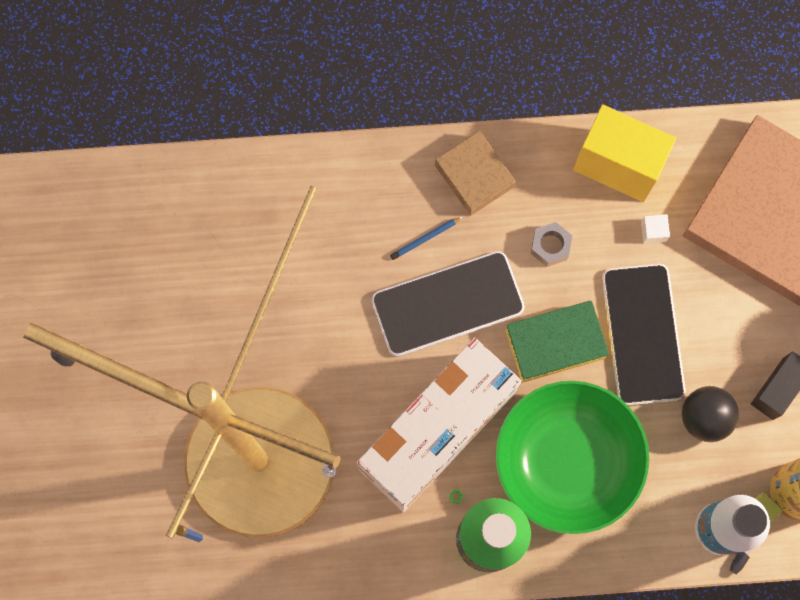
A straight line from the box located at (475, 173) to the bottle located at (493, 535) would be 0.41 m long.
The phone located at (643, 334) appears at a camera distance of 1.60 m.
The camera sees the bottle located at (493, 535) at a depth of 1.39 m.
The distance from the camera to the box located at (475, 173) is 1.61 m.
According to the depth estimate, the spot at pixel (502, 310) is 1.60 m from the camera.
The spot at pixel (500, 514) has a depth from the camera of 1.40 m.
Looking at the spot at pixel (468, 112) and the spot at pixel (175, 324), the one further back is the spot at pixel (468, 112).
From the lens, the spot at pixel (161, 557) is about 1.56 m away.
